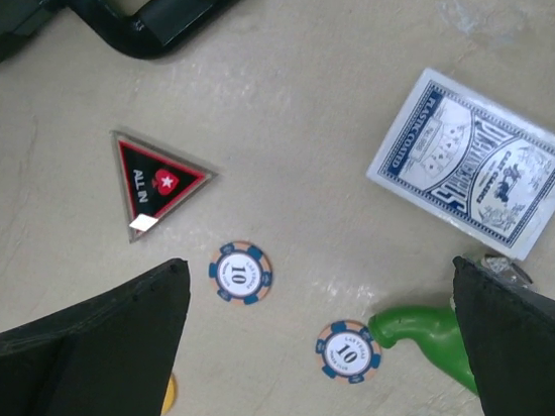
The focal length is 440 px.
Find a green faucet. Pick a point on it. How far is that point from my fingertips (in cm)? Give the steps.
Where the fingertips would meet: pixel (320, 272), depth: about 14.8 cm
Green faucet: pixel (420, 335), depth: about 24.0 cm
Ahead = object depth - fingertip depth = 24.0 - 14.8 = 9.2 cm
Right of the fingertips: about 5.4 cm
Down from the fingertips: about 5.1 cm
Distance = sqrt(ahead^2 + right^2 + down^2) = sqrt(9.2^2 + 5.4^2 + 5.1^2) = 11.8 cm
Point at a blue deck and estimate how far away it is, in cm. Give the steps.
Location: (475, 164)
Opposite edges: (445, 221), (508, 109)
Span in pixels = sqrt((508 - 445)^2 + (221 - 109)^2) = 129 px
True span: about 6.5 cm
Depth = focal length * true span / span in pixels = 440 * 6.5 / 129 = 22.2 cm
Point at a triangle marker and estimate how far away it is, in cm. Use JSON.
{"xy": [154, 184], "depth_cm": 26.6}
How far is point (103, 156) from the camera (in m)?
0.28
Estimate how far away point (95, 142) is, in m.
0.28
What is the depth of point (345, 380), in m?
0.27
